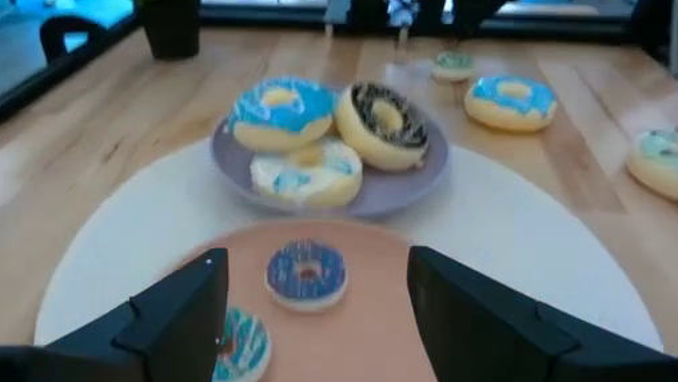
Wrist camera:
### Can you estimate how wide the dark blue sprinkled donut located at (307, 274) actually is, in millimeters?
roughly 46 mm

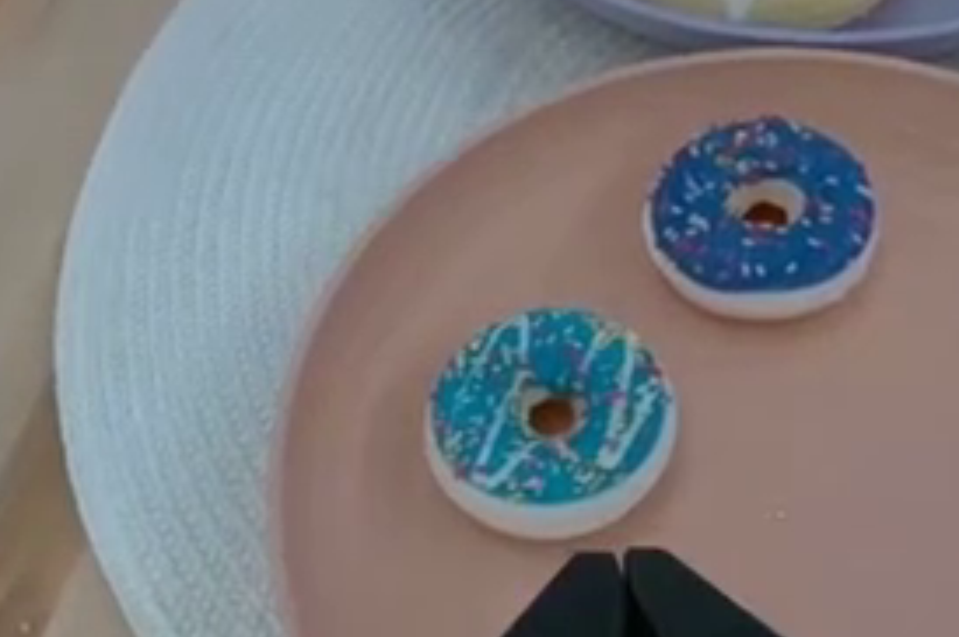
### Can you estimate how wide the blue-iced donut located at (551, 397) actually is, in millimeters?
roughly 47 mm

